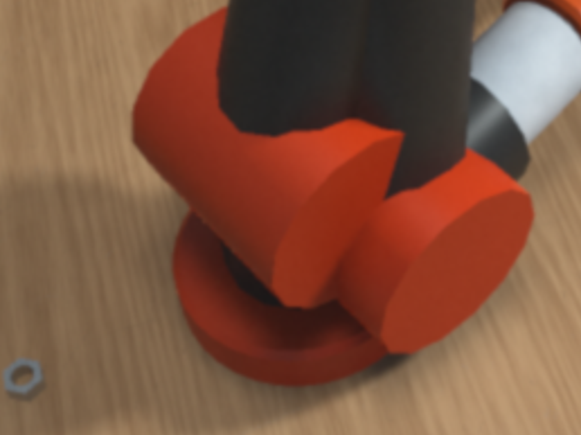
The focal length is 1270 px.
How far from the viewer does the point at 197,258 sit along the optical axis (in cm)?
70.1

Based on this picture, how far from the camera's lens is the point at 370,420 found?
0.675 metres

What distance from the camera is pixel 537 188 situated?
2.469 ft

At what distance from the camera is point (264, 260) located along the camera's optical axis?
58.5 centimetres

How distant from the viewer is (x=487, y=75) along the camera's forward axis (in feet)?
2.169

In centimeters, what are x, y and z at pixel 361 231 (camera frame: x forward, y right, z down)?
(61.0, 3.4, 0.6)

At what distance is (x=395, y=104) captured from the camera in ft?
1.862

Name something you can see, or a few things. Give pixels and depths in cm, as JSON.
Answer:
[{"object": "nut", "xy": [19, 373], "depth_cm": 70.5}]

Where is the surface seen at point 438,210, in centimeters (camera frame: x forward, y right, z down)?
(59.6, 6.9, -0.3)

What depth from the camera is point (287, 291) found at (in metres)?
0.603

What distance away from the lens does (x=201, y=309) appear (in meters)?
0.682
